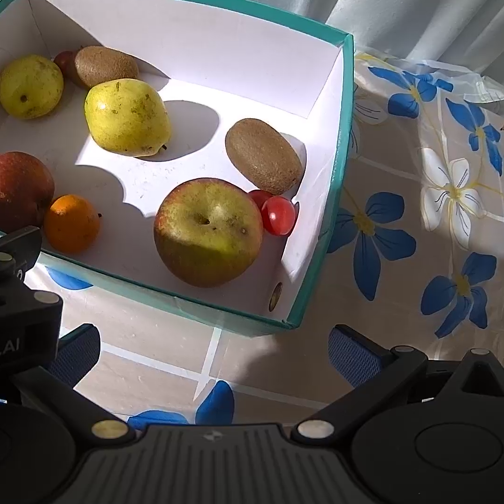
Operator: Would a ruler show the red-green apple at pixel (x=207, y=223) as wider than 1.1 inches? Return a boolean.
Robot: True
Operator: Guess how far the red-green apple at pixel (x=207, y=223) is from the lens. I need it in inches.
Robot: I'd estimate 8.4 inches.
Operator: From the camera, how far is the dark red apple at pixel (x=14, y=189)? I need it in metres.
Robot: Close to 0.208 metres.
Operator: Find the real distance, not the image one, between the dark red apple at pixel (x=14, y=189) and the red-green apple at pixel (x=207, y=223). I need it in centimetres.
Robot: roughly 13.3 centimetres
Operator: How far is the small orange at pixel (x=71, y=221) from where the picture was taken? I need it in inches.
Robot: Its depth is about 8.9 inches.
